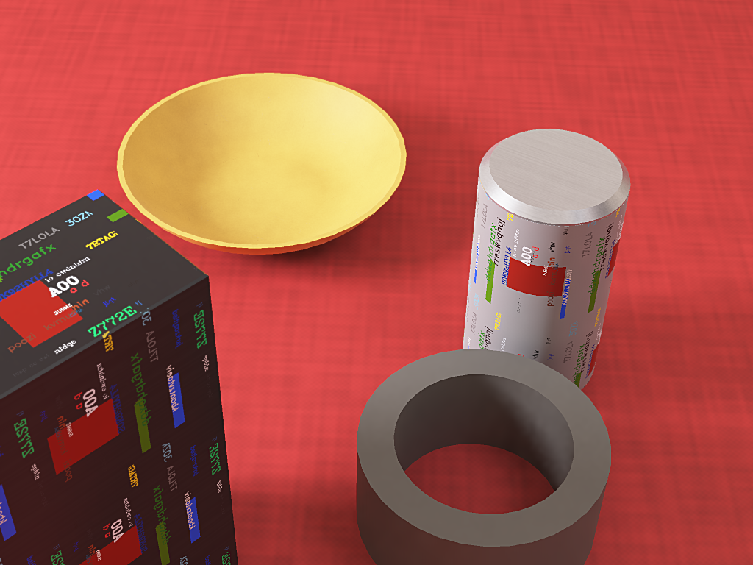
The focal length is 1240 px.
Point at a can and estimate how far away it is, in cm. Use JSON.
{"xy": [545, 249], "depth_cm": 53.0}
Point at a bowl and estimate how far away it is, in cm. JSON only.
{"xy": [261, 162], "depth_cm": 73.3}
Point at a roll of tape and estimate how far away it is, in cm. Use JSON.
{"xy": [494, 416], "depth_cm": 57.0}
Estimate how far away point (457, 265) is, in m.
0.677
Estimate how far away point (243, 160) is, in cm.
73.5
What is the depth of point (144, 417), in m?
0.428
